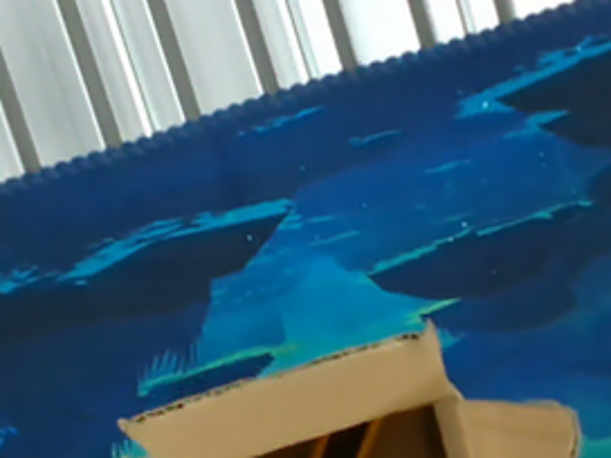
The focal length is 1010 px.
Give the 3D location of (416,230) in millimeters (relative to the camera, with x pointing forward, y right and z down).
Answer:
(499, 55, 1)

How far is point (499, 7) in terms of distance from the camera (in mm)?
501

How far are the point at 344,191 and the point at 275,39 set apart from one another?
0.263 ft

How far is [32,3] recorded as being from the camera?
49.2cm

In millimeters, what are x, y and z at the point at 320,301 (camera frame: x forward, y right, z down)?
(497, 7, 36)

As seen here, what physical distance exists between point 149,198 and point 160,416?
0.653 ft

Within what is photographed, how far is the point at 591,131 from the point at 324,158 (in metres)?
0.133

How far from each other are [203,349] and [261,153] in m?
0.099

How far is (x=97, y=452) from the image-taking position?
0.490 metres

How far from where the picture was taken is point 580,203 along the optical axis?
0.503 meters

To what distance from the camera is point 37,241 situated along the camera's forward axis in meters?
0.490

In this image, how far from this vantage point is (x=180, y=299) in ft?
1.618

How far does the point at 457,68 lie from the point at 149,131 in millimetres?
152

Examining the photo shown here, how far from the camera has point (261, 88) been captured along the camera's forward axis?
0.496 meters

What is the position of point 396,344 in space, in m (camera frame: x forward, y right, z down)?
(0.309, 0.028, 0.035)

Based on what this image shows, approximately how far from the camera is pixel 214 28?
1.624 feet

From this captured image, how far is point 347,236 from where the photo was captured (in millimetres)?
497

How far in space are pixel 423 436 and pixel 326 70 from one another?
7.24 inches
